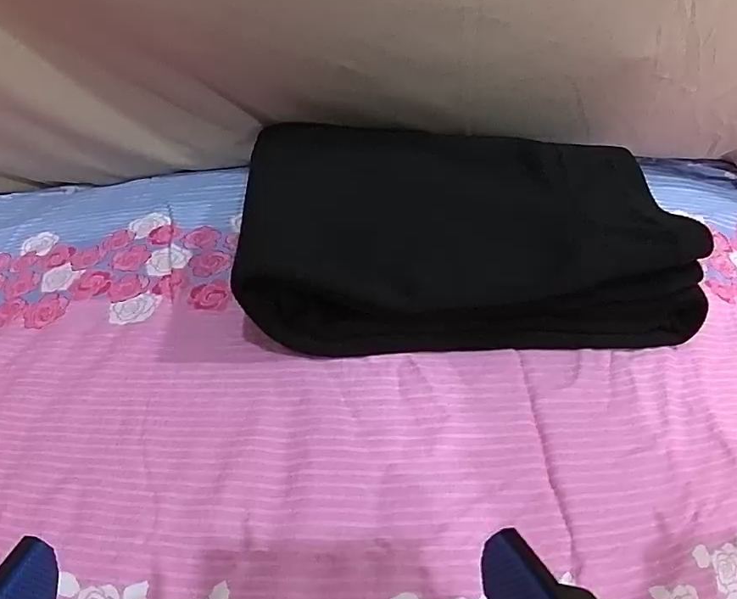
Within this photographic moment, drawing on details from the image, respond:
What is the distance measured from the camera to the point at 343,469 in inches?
9.15

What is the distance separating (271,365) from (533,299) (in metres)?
0.151

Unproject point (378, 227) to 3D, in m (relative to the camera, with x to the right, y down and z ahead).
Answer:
(0.007, -0.043, 0.310)

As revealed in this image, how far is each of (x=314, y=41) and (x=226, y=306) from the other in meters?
0.199

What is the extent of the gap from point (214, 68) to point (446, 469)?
1.080ft

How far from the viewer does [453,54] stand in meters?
0.349

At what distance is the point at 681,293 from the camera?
0.292m

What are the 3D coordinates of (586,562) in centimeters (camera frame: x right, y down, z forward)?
(10.2, 10.9, 19.6)

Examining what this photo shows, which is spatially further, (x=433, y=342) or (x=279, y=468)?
(x=433, y=342)

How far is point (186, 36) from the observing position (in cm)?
33.6

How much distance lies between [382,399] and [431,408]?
0.086ft

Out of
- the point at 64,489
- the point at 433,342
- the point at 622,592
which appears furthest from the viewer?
the point at 433,342

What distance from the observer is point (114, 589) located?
17.5cm

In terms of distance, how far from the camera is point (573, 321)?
299 mm

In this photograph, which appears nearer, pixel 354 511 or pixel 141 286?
pixel 354 511

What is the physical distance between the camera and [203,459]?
23.3cm

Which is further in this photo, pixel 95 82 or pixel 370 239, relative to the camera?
pixel 95 82

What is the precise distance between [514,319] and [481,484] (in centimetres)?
10.4

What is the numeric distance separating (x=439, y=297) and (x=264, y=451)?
0.400 ft

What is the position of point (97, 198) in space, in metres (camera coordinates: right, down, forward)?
(-0.257, -0.107, 0.453)

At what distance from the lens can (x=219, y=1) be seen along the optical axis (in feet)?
1.011

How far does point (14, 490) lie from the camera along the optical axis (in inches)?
8.12

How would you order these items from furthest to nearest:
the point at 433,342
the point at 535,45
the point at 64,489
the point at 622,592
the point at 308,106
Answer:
the point at 308,106, the point at 535,45, the point at 433,342, the point at 64,489, the point at 622,592
